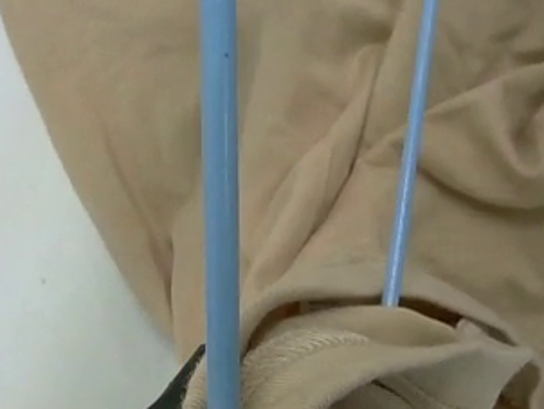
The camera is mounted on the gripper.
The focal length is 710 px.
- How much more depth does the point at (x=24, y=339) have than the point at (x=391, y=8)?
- 5.1 cm.
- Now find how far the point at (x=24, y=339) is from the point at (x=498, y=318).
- 23.9 cm.
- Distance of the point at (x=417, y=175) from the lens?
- 28.8 cm.
